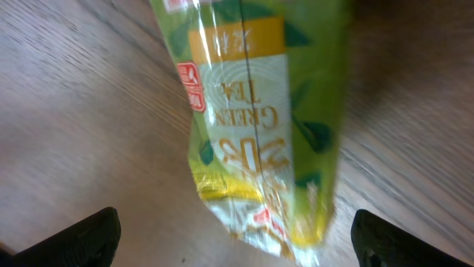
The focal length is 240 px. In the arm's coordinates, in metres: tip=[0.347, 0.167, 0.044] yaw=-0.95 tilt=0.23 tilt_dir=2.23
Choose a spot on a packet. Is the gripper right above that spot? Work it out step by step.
Packet: pixel (257, 49)
Where the gripper would land: (253, 160)
Offset right in the picture ≈ 0.006 m
Offset up in the picture ≈ 0.063 m
Picture right, in the arm's axes = (cos(yaw), sin(yaw)) = (cos(-0.95), sin(-0.95)) = (0.582, -0.813)
Picture up, in the arm's axes = (-sin(yaw), cos(yaw)) = (0.813, 0.582)
Move = offset right × picture right + offset up × picture up = 0.006 × (0.582, -0.813) + 0.063 × (0.813, 0.582) = (0.055, 0.032) m
Goal = tip + move = (0.347, 0.167) + (0.055, 0.032) = (0.402, 0.199) m
Length of the move = √(0.055² + 0.032²) = 0.064 m
Lined up (within 0.02 m)? 0.064 ≥ 0.02, so no
